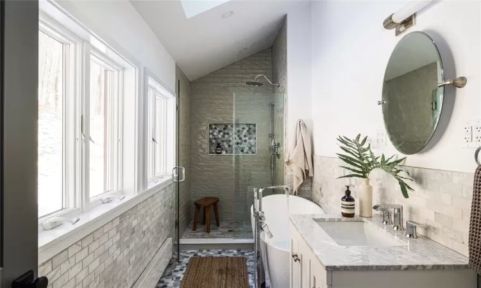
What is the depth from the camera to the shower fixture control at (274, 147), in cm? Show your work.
Edges: (273, 139), (274, 156)
Real span parallel to the image plane ≈ 20.1 cm
Span in the image = √((274 - 273)² + (156 - 139)²) = 17 px
Focal length ≈ 270 px
Depth = focal length × real span / span in the image = 270 × 20.1 / 17 = 319.2 cm
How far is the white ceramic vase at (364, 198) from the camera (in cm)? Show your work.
Edges: (365, 178), (365, 217)
Real span parallel to the image plane ≈ 22.7 cm
Span in the image = 217 - 178 = 39 px
Depth = focal length × real span / span in the image = 270 × 22.7 / 39 = 157.2 cm
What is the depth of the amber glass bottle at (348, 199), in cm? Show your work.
Edges: (348, 185), (347, 217)
Real span parallel to the image plane ≈ 19.0 cm
Span in the image = √((348 - 347)² + (217 - 185)²) = 32 px
Depth = focal length × real span / span in the image = 270 × 19.0 / 32 = 160.3 cm
